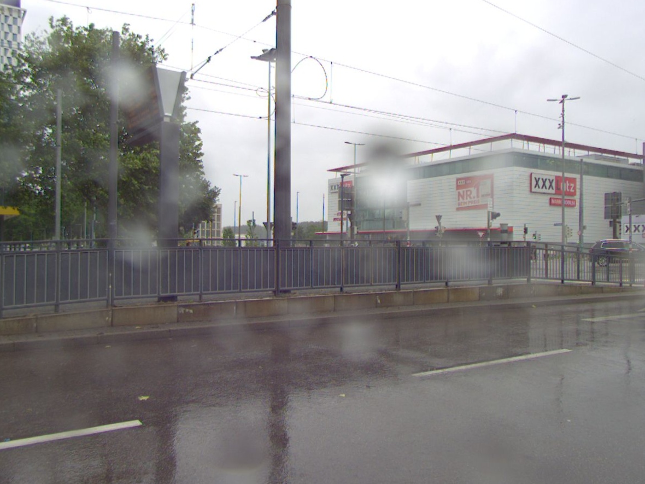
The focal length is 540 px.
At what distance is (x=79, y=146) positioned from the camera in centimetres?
3443

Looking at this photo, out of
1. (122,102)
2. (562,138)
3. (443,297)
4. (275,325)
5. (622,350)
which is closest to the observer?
(275,325)

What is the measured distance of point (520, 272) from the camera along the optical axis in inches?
534

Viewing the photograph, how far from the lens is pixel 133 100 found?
8980 mm

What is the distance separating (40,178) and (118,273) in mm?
29828

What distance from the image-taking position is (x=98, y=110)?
35291 mm

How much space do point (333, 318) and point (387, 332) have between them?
1.84 meters

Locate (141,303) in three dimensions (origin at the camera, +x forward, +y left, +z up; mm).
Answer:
(7678, 2651, -871)

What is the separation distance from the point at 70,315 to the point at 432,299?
6955 millimetres

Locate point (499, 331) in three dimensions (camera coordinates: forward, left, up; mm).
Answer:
(12946, -4055, -1973)

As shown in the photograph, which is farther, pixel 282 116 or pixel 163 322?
pixel 282 116

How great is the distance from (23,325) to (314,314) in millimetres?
4415

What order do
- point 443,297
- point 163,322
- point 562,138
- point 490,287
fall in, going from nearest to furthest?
point 163,322
point 443,297
point 490,287
point 562,138

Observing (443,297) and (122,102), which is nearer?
(122,102)

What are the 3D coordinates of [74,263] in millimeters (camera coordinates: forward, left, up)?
(7252, 3480, -299)

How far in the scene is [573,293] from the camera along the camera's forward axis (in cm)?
1378

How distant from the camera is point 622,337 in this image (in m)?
16.6

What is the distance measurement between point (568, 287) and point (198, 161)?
30047 mm

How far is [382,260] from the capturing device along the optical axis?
10728 mm

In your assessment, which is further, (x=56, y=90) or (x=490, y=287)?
(x=490, y=287)

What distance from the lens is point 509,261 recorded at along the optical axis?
13130 millimetres

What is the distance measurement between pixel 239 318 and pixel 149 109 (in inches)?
138

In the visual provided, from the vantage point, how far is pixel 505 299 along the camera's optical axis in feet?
39.6
